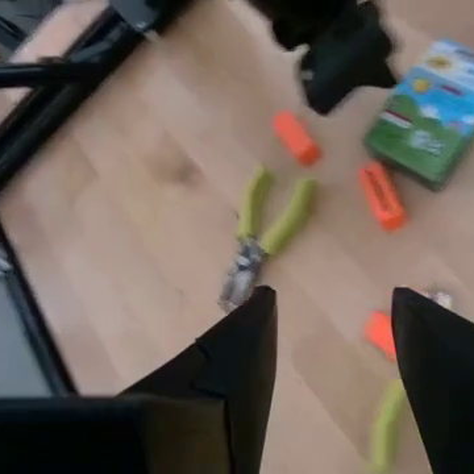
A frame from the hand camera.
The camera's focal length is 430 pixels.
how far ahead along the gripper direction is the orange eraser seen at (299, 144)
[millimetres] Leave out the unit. 293
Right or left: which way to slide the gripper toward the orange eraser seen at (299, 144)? left
